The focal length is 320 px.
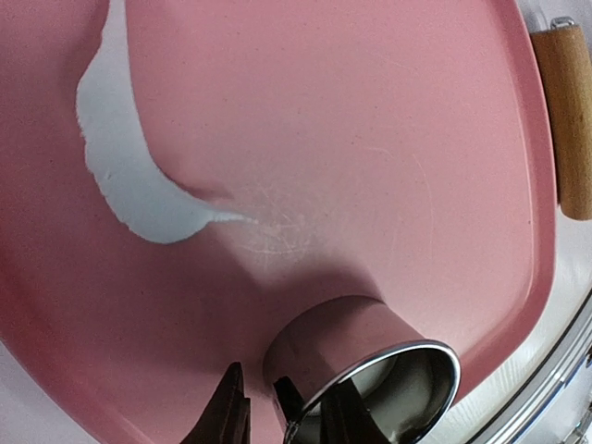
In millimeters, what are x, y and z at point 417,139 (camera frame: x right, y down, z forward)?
(44, -26, 99)

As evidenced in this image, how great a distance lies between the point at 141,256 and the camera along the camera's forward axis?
0.268ft

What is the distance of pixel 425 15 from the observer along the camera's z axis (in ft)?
0.295

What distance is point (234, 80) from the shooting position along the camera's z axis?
79 millimetres

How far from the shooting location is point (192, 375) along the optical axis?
9.4 centimetres

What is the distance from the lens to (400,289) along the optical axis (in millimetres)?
111

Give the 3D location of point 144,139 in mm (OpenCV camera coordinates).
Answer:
(-37, -20, 75)

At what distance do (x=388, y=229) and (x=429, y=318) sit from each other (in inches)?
1.97

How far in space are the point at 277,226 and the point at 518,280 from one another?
0.141m

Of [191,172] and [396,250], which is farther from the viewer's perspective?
[396,250]

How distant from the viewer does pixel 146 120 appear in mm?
74

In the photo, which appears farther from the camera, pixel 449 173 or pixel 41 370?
pixel 449 173

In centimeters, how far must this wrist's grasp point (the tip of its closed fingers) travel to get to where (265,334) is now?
1.6

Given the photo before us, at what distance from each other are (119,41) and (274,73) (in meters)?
0.044

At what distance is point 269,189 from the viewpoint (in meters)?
0.088

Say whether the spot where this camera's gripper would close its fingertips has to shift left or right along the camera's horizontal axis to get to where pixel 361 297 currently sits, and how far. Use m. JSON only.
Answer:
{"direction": "right", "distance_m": 0.025}

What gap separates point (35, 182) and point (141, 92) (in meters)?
0.040

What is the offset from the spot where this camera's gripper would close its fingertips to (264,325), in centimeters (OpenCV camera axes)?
(-0.8, -1.7, 0.4)

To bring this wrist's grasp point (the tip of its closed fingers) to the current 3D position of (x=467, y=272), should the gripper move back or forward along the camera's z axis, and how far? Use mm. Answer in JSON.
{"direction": "forward", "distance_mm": 28}

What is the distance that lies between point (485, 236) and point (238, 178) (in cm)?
10.8

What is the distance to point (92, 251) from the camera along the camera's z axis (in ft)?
0.253

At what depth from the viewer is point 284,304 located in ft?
0.321

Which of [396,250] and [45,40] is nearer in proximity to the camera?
[45,40]

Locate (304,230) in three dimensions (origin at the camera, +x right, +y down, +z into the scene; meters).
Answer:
(0.005, 0.004, 0.094)

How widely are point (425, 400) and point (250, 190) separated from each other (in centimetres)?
9.6
